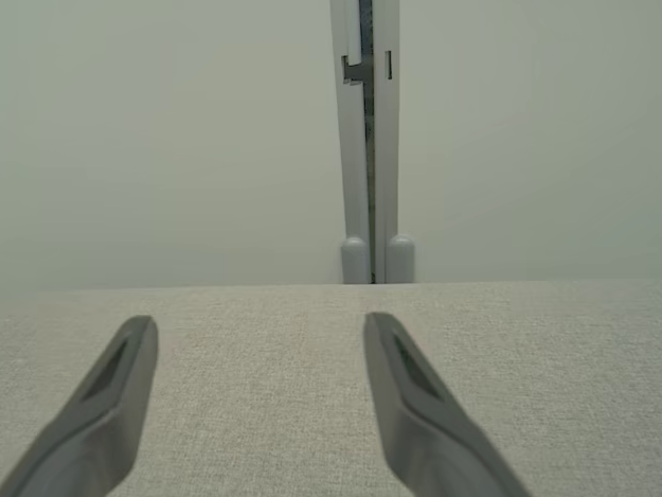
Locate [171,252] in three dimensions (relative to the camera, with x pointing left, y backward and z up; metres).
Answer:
(0.275, -0.874, -0.006)

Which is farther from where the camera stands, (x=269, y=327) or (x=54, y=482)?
(x=269, y=327)

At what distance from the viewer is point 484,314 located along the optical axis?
418 millimetres

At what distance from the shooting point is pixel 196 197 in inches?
32.40

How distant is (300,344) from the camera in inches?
15.24

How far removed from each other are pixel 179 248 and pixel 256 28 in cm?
36.9

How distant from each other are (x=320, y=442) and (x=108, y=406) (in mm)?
243

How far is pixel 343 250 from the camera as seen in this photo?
0.846 m

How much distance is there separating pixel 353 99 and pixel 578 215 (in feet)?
1.149

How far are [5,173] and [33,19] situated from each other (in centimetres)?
26.2

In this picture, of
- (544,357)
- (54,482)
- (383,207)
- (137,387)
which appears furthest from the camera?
(383,207)

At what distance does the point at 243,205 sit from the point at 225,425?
21.57 inches

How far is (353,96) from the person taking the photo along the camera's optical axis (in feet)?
2.457

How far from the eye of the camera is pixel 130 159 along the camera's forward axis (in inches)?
31.46

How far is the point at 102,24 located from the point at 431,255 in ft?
1.938

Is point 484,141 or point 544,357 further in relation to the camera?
point 484,141

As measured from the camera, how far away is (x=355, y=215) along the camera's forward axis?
32.57 inches

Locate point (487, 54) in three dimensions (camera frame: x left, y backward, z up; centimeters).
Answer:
(-19.1, -70.8, 24.0)

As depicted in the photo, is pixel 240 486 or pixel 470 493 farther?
pixel 240 486

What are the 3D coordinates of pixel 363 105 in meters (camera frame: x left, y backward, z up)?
(-0.043, -0.760, 0.198)

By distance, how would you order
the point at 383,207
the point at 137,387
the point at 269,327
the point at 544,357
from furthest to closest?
1. the point at 383,207
2. the point at 269,327
3. the point at 544,357
4. the point at 137,387

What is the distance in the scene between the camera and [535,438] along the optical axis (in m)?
0.301

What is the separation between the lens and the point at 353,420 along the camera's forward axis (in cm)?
31.5
